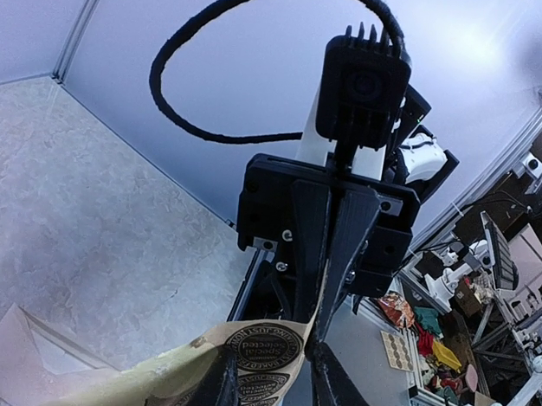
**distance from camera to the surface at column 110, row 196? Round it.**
50 centimeters, roughly.

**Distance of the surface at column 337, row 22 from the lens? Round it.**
52 centimeters or so.

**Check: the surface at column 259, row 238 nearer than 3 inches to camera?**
Nope

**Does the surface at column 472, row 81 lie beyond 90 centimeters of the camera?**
Nope

